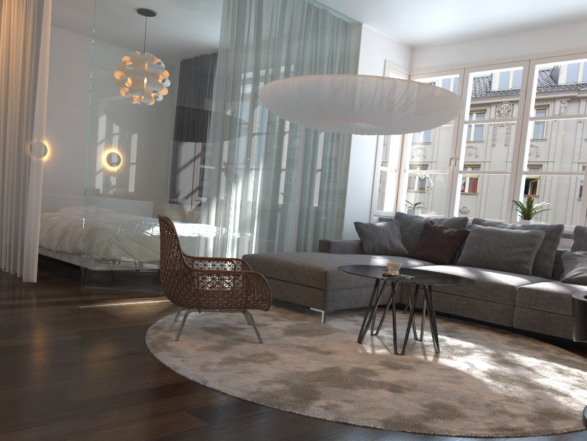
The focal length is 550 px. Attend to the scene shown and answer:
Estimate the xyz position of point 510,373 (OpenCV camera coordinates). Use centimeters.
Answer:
(121, 85, 301)

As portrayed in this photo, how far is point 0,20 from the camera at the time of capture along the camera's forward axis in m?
5.13

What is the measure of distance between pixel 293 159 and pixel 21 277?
8.62ft

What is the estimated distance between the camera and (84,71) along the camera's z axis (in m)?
7.09

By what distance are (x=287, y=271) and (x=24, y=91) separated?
9.08ft

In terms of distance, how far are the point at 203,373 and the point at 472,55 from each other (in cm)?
482

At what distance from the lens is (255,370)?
2675mm

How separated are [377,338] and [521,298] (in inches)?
45.8

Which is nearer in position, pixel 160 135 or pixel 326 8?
pixel 160 135

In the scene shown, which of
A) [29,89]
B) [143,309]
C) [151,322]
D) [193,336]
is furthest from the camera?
[29,89]

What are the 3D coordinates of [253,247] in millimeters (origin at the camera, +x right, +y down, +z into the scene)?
(-368, 251, 4957)

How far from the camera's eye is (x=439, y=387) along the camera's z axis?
265 centimetres

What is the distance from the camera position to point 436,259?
5070mm

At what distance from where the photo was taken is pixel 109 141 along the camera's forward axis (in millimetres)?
3908

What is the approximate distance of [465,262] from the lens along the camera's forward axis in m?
4.91

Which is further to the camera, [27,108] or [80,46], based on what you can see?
[80,46]

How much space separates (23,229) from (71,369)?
250cm

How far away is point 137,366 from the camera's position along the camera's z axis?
2.59 m

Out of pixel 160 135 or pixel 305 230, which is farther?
pixel 305 230

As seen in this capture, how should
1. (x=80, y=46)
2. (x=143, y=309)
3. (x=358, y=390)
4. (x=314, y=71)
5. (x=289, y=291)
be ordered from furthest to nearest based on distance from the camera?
(x=80, y=46) > (x=314, y=71) > (x=289, y=291) > (x=143, y=309) > (x=358, y=390)

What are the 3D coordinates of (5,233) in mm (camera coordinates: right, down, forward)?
(-2561, 113, 4817)

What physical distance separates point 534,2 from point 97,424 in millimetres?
4899

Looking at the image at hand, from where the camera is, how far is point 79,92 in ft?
23.1
